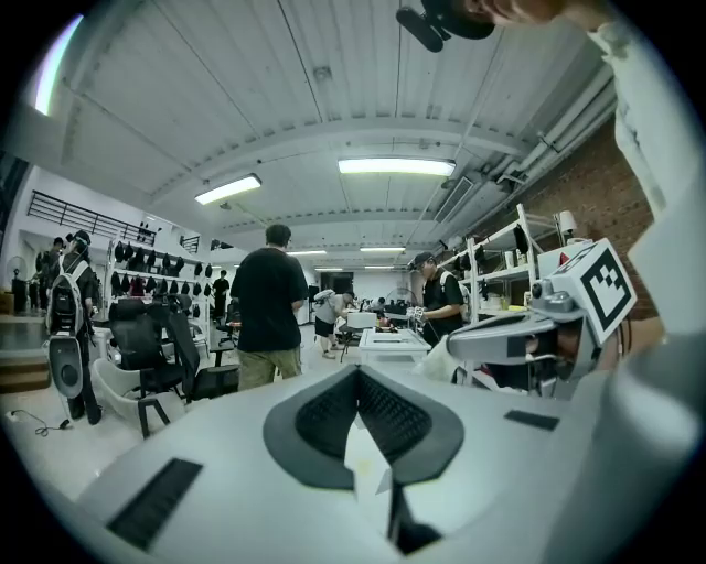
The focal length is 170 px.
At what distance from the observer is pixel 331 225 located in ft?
12.30

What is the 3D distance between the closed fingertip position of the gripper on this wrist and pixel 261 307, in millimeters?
1066

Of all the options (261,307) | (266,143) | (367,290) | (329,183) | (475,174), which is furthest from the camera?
(367,290)

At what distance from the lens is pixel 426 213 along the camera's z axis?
304.0 cm

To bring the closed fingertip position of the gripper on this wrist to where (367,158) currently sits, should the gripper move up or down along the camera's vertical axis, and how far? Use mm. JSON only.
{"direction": "up", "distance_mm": 1272}

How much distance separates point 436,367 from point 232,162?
2.48 meters

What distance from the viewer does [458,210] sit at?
2.38 m

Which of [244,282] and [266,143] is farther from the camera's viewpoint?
[266,143]

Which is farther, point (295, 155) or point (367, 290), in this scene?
point (367, 290)

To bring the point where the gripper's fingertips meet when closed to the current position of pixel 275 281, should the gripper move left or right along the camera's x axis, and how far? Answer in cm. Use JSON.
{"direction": "left", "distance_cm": 51.6}

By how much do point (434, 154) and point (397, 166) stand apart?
0.65 metres

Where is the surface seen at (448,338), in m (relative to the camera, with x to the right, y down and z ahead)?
(0.105, 0.062, 0.163)

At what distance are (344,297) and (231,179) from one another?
2860mm

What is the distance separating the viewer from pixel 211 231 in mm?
3348

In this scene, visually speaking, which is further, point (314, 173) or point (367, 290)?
point (367, 290)

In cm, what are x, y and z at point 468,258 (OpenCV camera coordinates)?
(163.2, -33.9, 206.5)

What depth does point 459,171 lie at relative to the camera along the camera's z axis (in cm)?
180.0

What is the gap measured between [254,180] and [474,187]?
281.8 centimetres

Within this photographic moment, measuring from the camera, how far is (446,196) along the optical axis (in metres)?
2.42

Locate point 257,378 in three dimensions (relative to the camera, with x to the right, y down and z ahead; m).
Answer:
(-0.622, 0.631, 0.911)

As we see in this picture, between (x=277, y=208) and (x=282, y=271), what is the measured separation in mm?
2584

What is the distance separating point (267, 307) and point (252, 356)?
1.109 ft

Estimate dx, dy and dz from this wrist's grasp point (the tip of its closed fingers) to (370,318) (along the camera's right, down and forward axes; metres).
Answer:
(0.301, 0.604, 2.806)

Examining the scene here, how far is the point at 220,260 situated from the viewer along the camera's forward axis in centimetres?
552.3

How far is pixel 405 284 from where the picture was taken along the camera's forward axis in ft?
17.36

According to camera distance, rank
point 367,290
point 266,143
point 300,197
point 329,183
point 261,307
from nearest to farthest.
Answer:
point 261,307
point 266,143
point 329,183
point 300,197
point 367,290

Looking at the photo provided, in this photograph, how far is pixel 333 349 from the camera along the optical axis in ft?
11.57
